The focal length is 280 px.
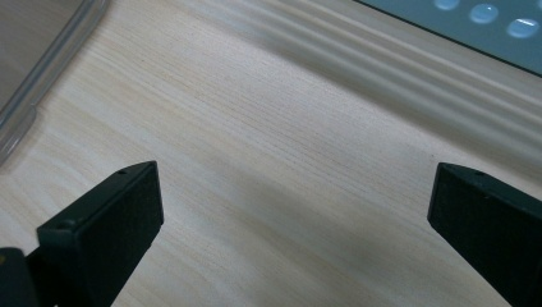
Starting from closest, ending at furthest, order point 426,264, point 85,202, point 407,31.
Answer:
point 85,202, point 426,264, point 407,31

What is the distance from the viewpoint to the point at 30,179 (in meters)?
0.150

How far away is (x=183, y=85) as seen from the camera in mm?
149

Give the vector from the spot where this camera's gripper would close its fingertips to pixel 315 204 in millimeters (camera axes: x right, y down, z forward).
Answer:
(12, 17, 15)

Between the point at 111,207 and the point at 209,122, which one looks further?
the point at 209,122

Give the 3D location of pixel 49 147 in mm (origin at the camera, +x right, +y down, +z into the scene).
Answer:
(-122, -3, 152)

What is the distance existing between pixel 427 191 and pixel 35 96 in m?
0.216

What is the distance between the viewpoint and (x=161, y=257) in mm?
132

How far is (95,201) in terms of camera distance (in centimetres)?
6.3

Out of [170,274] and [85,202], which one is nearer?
[85,202]

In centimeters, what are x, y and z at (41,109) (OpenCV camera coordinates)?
(-13.2, -2.5, 15.8)

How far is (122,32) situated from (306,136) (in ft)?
0.408

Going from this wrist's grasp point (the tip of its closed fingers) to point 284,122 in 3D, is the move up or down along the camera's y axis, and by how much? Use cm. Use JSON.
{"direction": "up", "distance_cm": 2.2}

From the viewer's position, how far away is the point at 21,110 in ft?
0.525

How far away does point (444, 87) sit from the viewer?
13.0 centimetres

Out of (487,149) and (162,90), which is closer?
(487,149)

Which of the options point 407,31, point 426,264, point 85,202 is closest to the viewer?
point 85,202

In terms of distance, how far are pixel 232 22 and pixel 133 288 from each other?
14.5cm

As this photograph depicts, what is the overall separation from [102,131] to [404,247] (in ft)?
0.527

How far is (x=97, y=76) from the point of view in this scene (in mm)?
158

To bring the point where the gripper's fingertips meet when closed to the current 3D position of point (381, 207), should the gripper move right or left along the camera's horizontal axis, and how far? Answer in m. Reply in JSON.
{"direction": "right", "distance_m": 0.041}

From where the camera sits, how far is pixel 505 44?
118 millimetres

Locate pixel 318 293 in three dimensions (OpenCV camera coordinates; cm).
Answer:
(2.1, 6.1, 12.0)

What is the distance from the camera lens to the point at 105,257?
0.061 metres

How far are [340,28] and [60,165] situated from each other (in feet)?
0.544

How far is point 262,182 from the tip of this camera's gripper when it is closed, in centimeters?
2.5
